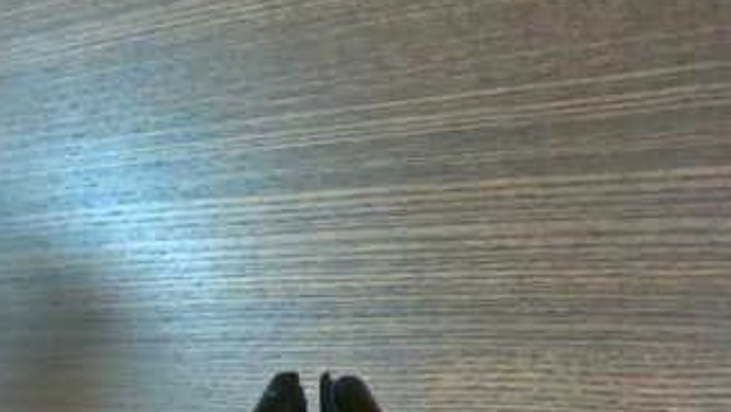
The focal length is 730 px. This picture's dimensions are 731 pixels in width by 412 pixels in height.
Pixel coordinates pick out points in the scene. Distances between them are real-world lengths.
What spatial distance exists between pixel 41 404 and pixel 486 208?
0.17 metres

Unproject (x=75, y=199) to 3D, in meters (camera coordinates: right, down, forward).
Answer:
(-0.100, -0.002, 0.247)

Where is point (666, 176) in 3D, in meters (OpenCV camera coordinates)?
(0.079, -0.008, 0.195)

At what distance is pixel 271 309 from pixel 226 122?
0.198 ft

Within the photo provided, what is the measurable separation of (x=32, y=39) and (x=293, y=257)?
12.7 cm

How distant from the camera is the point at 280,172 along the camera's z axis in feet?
0.74

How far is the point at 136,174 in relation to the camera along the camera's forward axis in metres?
0.24

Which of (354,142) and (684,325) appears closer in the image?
(684,325)

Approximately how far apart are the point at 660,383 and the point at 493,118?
0.08 meters

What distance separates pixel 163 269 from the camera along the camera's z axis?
0.776 ft

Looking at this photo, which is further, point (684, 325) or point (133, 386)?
point (133, 386)

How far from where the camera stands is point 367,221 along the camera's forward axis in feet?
0.71

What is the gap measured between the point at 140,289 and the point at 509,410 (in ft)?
0.40

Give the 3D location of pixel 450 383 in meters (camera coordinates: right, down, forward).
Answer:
(0.024, 0.049, 0.211)

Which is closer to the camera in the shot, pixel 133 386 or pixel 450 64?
pixel 450 64

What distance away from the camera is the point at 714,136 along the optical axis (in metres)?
0.19

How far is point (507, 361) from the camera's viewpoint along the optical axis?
0.677ft

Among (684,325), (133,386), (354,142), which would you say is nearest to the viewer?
(684,325)

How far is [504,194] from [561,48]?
0.142 ft

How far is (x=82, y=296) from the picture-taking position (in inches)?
9.65

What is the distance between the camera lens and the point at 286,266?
0.22m

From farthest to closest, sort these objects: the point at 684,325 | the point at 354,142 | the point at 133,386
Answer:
the point at 133,386
the point at 354,142
the point at 684,325

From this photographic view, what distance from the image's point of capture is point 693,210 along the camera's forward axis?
0.19 metres
